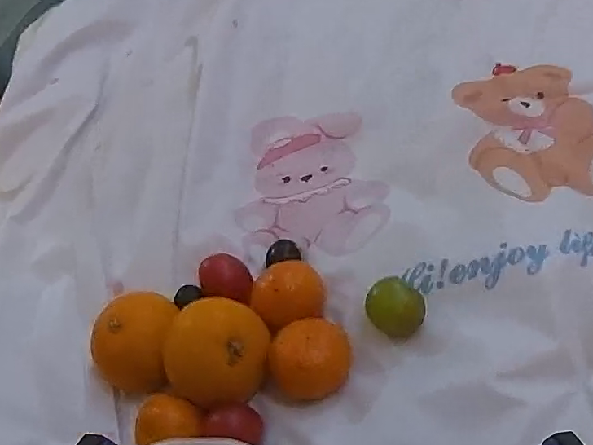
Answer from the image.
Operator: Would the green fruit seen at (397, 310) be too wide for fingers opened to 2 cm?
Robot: Yes.
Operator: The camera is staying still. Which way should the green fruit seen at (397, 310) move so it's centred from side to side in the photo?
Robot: left
